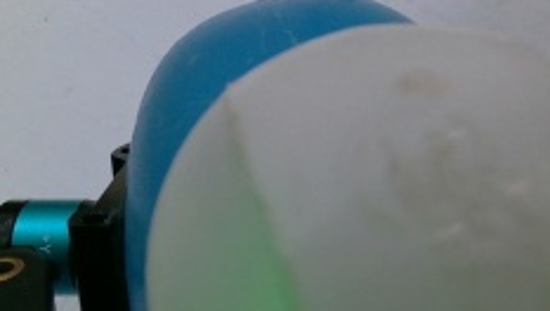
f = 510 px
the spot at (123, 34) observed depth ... 29 centimetres
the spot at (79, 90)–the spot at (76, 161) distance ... 4 centimetres
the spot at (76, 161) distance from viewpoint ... 27 centimetres
